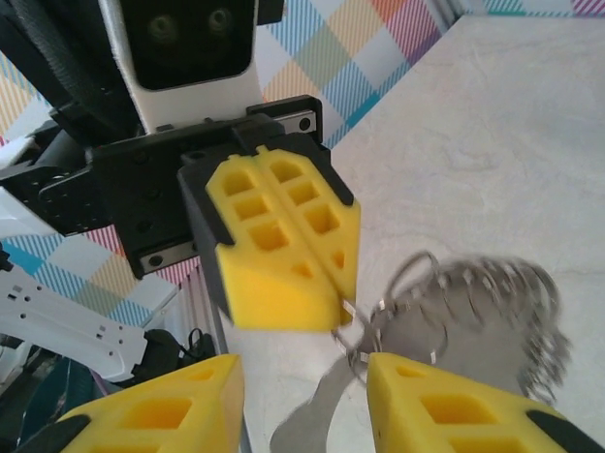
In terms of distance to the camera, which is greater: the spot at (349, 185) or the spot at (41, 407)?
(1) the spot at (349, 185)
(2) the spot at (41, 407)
2
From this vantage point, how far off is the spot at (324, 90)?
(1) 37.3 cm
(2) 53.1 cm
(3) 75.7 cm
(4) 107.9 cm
3
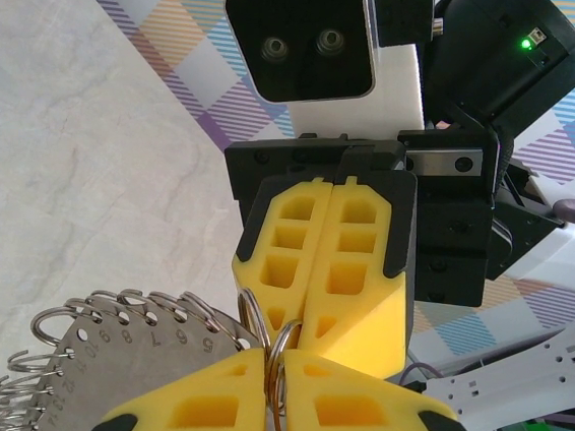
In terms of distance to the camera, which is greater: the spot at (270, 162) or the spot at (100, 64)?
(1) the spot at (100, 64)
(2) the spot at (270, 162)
1
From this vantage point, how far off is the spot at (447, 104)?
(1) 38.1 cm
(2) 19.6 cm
2
